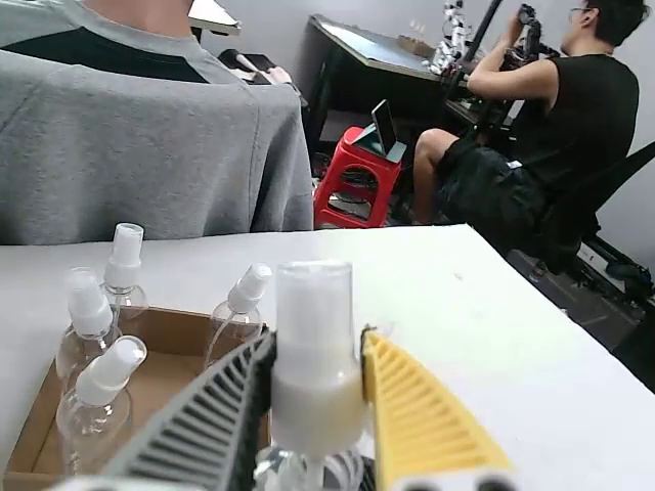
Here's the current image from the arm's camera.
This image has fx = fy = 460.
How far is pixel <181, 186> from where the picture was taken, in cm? Looks like 54.2cm.
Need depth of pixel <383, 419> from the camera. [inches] Close to 3.7in.
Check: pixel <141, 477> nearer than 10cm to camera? yes
